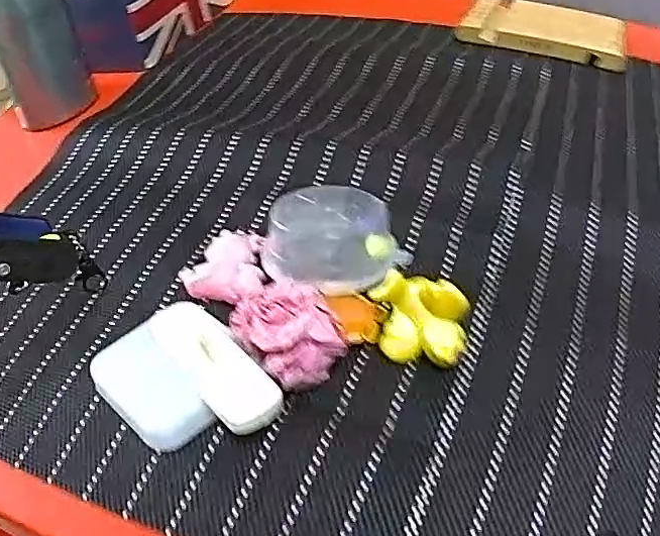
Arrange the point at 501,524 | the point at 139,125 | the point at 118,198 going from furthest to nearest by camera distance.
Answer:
1. the point at 139,125
2. the point at 118,198
3. the point at 501,524

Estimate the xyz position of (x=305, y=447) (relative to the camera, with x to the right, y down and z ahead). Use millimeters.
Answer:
(-9, 65, 221)

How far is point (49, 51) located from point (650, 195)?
1.329ft

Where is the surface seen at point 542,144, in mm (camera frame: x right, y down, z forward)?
(122, -75, 344)

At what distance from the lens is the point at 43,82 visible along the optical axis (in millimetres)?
415

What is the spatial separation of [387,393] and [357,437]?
0.074ft

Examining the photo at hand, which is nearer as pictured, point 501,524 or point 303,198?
point 501,524

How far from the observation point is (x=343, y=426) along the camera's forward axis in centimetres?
22.6

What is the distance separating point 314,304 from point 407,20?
1.146ft

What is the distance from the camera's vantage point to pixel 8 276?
215 millimetres

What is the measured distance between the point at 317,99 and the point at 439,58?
0.10 m

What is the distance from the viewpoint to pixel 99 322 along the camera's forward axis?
280 mm

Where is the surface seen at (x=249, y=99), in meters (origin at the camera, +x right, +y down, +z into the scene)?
(-0.054, -0.117, 0.415)

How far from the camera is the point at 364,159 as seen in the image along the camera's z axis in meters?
0.33

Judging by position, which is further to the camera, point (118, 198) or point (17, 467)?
point (118, 198)

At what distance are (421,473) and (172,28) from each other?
0.43 m

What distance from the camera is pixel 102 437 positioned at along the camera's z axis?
0.764ft

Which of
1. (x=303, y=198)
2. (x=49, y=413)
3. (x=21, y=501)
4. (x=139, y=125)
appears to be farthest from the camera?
(x=139, y=125)

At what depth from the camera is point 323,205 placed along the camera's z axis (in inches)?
10.77

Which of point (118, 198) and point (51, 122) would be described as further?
point (51, 122)

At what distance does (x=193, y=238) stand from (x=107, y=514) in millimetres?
151

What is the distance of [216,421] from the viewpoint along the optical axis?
23.3cm

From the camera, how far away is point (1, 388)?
0.26m
